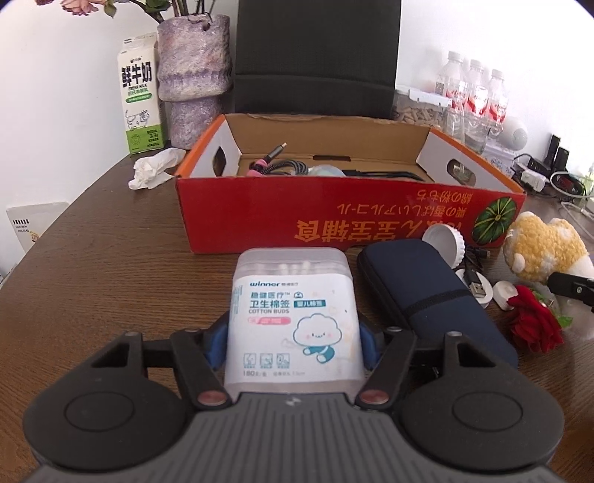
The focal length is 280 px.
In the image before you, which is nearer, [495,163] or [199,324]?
[199,324]

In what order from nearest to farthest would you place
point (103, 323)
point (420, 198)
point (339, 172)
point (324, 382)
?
point (324, 382) < point (103, 323) < point (420, 198) < point (339, 172)

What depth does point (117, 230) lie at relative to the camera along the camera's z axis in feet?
0.829

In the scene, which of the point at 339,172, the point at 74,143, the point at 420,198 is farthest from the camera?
the point at 74,143

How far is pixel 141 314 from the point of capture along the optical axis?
174 mm

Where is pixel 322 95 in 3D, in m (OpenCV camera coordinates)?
(0.045, -0.243, 0.391)

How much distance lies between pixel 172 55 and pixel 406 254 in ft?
1.427

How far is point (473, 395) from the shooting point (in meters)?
0.051

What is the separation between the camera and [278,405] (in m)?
0.057

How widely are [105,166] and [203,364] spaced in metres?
0.707

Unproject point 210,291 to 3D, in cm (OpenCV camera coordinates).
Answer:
(-6.2, 3.1, 19.7)

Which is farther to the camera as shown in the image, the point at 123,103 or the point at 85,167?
the point at 85,167

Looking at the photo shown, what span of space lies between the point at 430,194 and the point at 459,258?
0.189 ft

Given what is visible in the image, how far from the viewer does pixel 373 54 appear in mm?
339

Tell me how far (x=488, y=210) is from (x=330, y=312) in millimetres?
203

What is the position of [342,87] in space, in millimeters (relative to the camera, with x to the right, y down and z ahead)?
(76, -254, 380)

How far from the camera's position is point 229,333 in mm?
117

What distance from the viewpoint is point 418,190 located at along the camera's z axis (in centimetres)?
19.6

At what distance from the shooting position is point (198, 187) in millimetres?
182

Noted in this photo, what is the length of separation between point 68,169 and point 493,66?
1110 millimetres

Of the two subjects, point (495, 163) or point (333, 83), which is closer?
point (333, 83)

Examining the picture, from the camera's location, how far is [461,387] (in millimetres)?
56

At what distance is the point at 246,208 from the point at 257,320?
3.97 inches
